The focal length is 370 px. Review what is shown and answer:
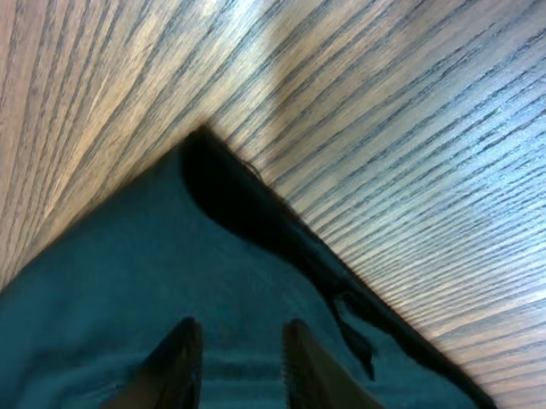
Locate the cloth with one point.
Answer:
(84, 307)

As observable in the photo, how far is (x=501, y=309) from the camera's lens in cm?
15.2

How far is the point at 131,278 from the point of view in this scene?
182 mm

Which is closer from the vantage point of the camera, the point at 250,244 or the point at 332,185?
the point at 332,185

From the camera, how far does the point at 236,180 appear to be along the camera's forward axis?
0.14 meters

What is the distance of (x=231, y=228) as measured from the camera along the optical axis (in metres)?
0.15

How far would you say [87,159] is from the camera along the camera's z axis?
143 millimetres

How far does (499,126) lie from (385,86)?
0.108 feet

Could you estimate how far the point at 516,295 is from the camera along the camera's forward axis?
0.15 meters

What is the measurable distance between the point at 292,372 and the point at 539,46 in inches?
3.72

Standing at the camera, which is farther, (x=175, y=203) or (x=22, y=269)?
(x=22, y=269)

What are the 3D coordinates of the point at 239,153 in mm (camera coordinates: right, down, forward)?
(-12, -18, 127)

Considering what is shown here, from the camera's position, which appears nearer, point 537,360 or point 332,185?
point 332,185

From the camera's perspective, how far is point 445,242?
0.14m

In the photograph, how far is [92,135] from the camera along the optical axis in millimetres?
134

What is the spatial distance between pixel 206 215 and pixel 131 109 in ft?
0.16

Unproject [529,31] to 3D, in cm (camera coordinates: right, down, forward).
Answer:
(5.9, -4.0, 9.0)
